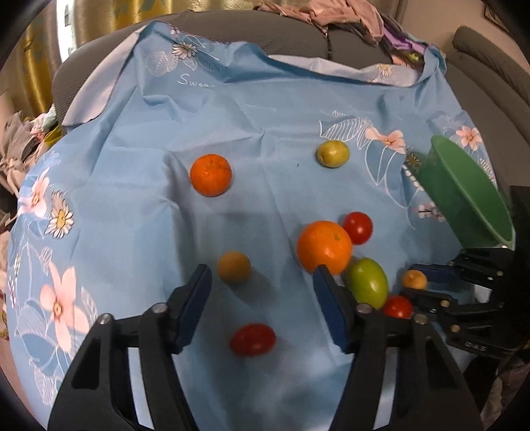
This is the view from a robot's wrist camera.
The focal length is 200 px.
10 mm of clearance, enough for the small tan fruit at (234, 266)?
No.
How far does the small tan fruit at (234, 266) lie from the point of view of this shot?
Approx. 147 mm.
Given the blue floral cloth at (132, 199) and the yellow-green fruit at (333, 153), return the one farther from the camera.
The yellow-green fruit.
depth of the small red tomato at (252, 339)
Approx. 117 mm.
